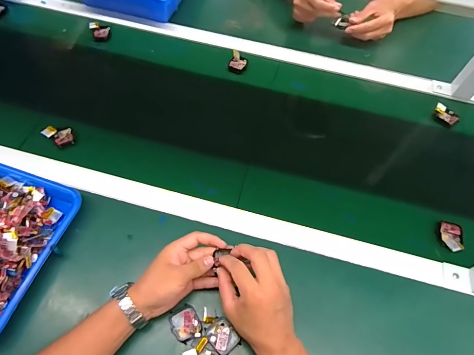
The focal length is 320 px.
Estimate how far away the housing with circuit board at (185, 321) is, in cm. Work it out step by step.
Edges: (182, 305), (199, 337)
Actual span ≈ 5.0 cm
Span in the image = √((199 - 182)² + (337 - 305)²) = 36 px
Depth = focal length × actual span / span in the image = 320 × 5.0 / 36 = 44.4 cm
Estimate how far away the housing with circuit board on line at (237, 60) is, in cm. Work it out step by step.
Edges: (238, 51), (231, 72)
Actual span ≈ 5.0 cm
Span in the image = √((238 - 231)² + (72 - 51)²) = 22 px
Depth = focal length × actual span / span in the image = 320 × 5.0 / 22 = 72.7 cm
